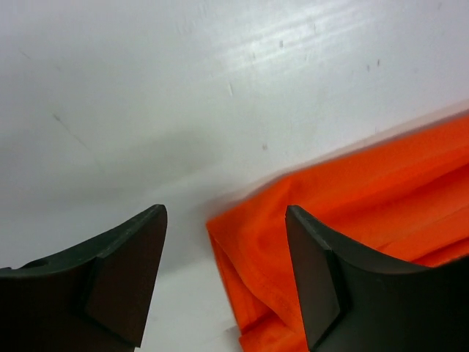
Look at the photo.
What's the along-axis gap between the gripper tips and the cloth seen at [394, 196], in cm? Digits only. 4.6
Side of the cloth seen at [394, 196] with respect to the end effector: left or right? right
